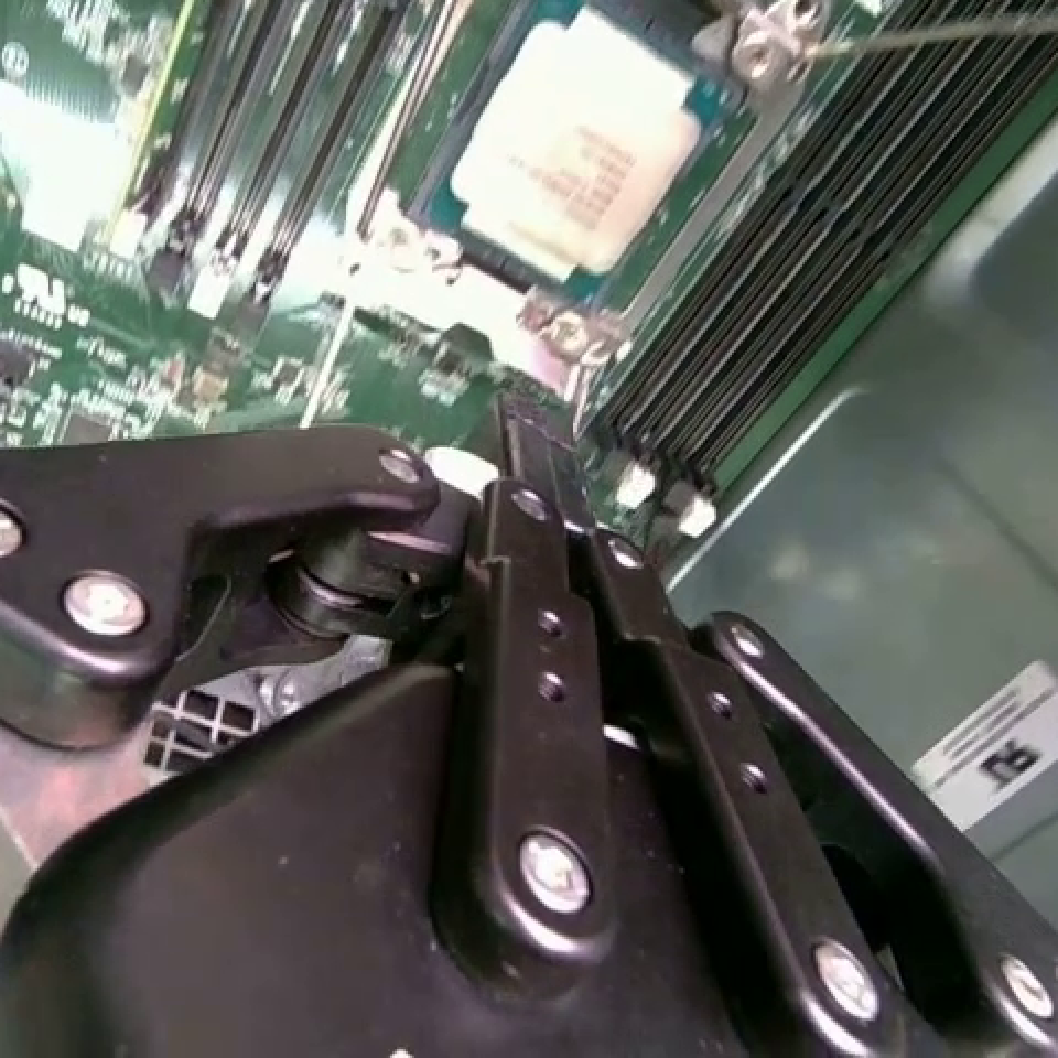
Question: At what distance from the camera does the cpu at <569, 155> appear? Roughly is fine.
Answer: Along the camera's viewing axis, the cpu at <569, 155> is 18 cm out.

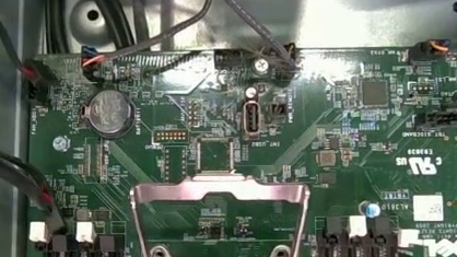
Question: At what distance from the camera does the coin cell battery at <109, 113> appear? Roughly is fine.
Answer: Along the camera's viewing axis, the coin cell battery at <109, 113> is 20 cm out.

